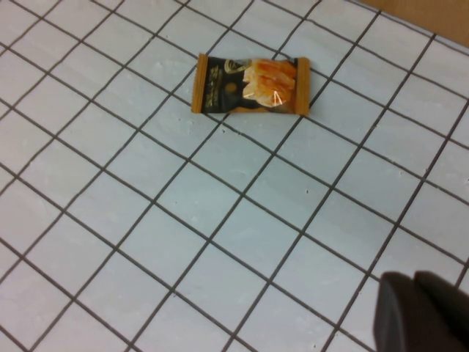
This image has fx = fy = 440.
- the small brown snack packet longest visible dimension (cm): 8.5
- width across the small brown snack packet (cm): 4.0
